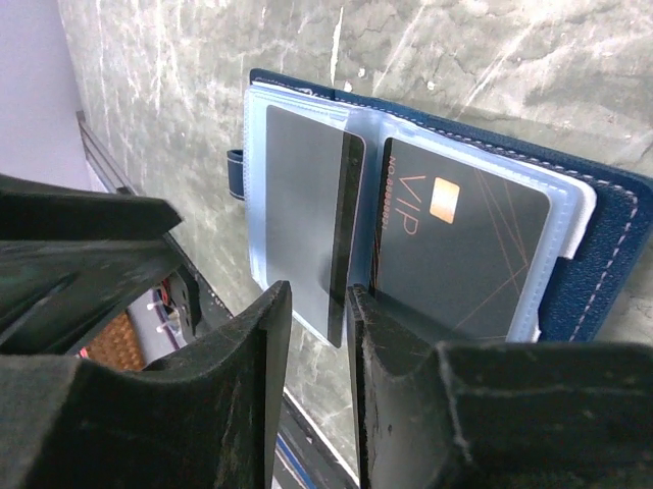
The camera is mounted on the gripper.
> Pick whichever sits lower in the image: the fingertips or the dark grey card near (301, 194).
the fingertips
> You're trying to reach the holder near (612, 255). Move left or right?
right
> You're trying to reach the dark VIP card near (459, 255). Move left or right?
right
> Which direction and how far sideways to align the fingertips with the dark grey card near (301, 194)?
left: 9 mm
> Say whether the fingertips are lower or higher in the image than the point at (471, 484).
higher
